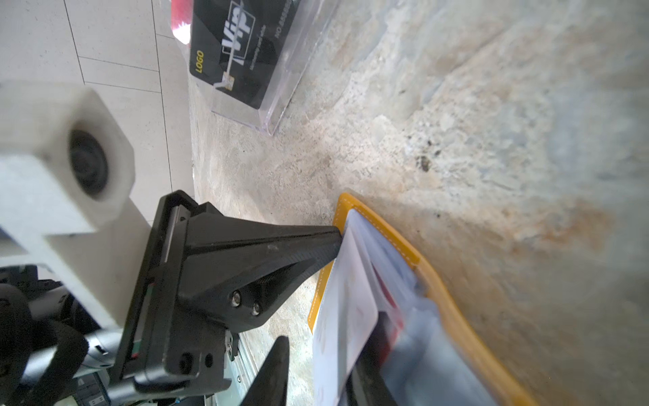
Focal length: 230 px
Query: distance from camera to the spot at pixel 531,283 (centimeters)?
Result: Approximately 6.9cm.
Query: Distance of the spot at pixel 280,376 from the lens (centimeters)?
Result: Approximately 7.0cm.
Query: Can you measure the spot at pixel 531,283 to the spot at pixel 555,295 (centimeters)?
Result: Approximately 0.5cm.
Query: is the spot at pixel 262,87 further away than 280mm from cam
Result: No.
